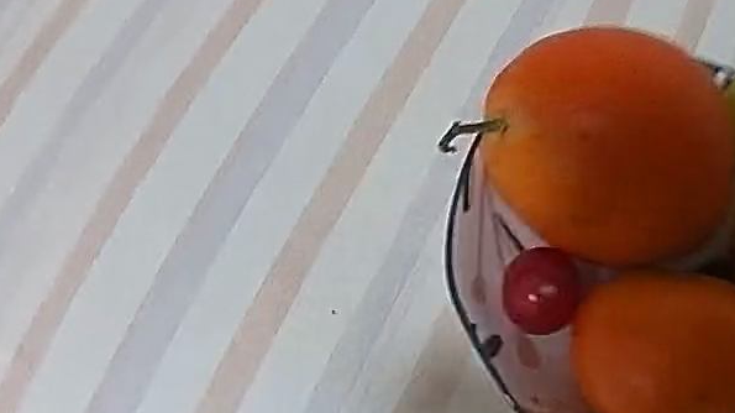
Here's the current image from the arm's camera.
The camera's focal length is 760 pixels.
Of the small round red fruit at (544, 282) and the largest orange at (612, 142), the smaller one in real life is the small round red fruit.
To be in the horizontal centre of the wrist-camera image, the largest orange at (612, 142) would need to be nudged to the left.
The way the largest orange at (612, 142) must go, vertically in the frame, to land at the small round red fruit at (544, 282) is down.
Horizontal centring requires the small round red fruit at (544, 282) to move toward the left.
